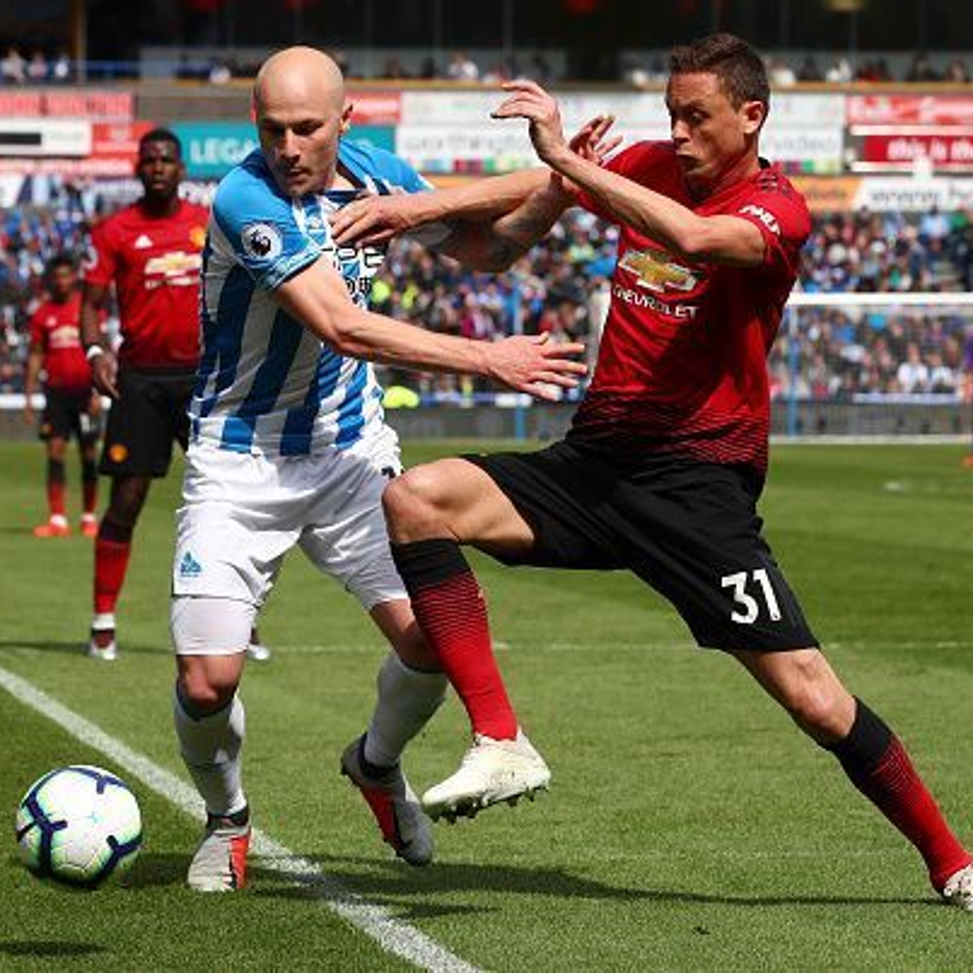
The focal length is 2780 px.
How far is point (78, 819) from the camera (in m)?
6.746
